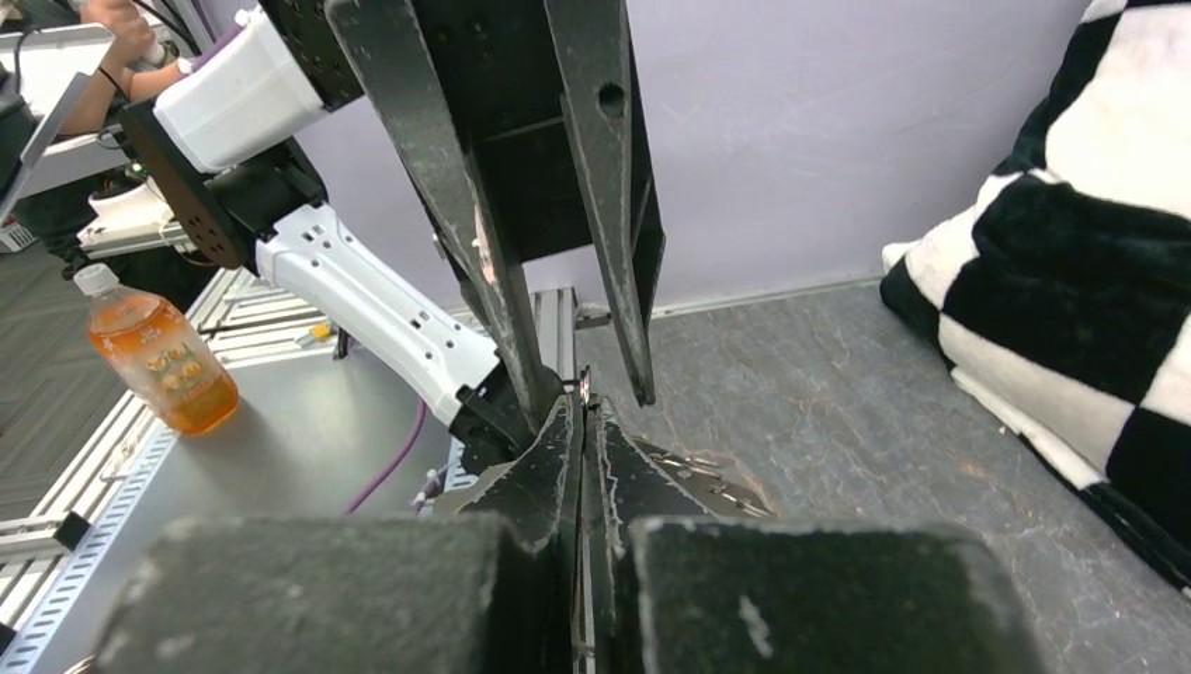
Before I go further, how long is the orange drink bottle?
1) 0.437 m
2) 0.928 m
3) 0.206 m
4) 1.969 m

3

